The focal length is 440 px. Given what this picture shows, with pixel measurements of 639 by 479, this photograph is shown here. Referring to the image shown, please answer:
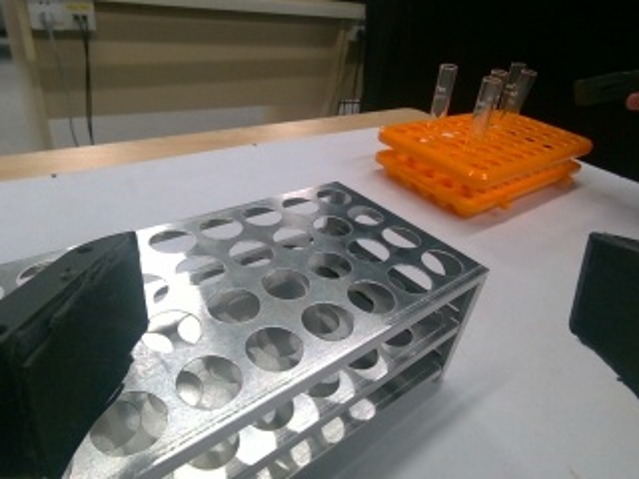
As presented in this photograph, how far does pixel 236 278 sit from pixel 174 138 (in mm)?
399

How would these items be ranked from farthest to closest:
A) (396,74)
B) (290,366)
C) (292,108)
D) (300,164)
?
(292,108)
(396,74)
(300,164)
(290,366)

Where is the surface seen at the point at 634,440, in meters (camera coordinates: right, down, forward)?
(0.157, 0.100, 0.218)

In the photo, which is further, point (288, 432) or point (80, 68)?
point (80, 68)

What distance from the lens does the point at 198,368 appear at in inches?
5.05

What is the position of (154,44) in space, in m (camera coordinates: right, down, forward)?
(-0.546, -0.645, 1.419)

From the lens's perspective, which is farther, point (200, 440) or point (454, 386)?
point (454, 386)

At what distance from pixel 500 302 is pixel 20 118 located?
259.2 cm

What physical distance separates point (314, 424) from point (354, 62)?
1.935 m

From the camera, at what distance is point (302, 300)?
0.158m

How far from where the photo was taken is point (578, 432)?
0.714 ft

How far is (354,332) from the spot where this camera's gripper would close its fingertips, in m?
0.049

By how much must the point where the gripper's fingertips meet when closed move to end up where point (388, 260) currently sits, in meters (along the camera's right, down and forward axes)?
(0.022, 0.007, 0.078)

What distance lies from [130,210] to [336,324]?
23.5cm

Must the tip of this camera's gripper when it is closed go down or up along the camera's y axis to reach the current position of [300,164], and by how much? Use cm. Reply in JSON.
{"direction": "up", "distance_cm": 8.0}

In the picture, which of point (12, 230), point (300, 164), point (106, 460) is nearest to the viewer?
point (106, 460)

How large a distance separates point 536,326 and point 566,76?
3.269 feet

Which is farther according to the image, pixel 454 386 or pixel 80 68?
pixel 80 68

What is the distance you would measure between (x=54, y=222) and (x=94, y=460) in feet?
0.819

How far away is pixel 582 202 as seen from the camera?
47.0 centimetres

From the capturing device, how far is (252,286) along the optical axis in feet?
0.524

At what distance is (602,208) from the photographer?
1.520ft

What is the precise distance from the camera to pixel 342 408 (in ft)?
0.527

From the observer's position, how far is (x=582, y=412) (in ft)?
0.750

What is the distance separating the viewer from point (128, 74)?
1423 mm

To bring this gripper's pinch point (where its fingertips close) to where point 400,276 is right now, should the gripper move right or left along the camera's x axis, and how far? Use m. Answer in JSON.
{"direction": "right", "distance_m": 0.026}

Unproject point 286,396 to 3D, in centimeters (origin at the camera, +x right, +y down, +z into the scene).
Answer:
(-1.0, 4.7, 12.9)
